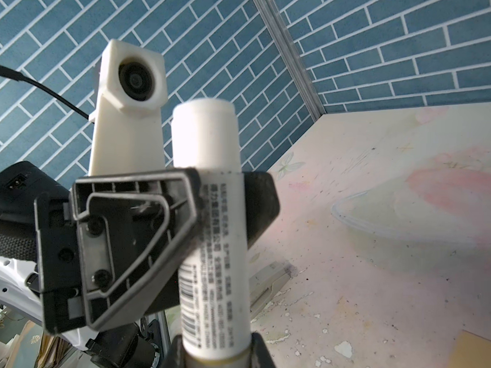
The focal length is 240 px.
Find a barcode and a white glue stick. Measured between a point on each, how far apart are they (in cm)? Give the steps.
Barcode: at (185, 273), depth ≈ 7.9 cm
White glue stick: at (212, 273), depth ≈ 7.5 cm
Difference in the image plane ≈ 0.9 cm
Depth difference = 7.9 - 7.5 = 0.4 cm
Distance = √(difference in the image plane² + depth difference²) = √(0.9² + 0.4²) = 1.0 cm
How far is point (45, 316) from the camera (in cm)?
10.9
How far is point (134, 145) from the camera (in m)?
0.151
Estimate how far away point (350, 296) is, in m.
0.347
